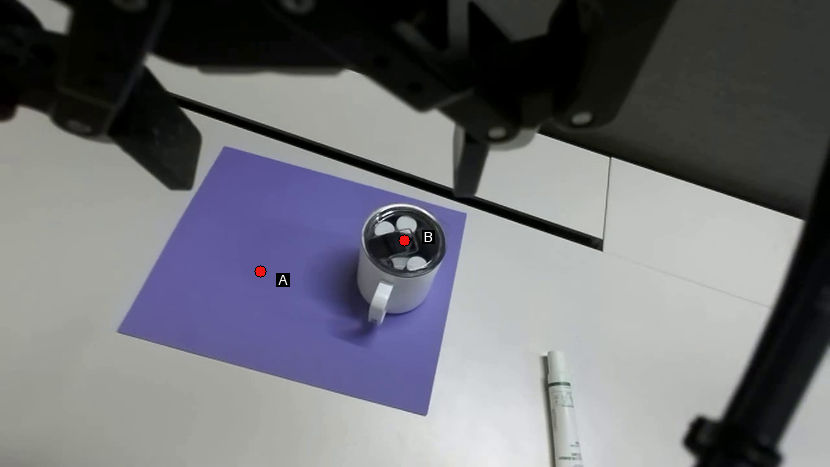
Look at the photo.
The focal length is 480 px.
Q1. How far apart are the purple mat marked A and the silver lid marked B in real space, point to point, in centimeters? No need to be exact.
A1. 18

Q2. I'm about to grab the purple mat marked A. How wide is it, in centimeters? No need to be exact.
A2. 33

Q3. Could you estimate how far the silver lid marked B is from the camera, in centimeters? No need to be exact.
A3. 48

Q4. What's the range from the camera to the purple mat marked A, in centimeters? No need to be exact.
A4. 54

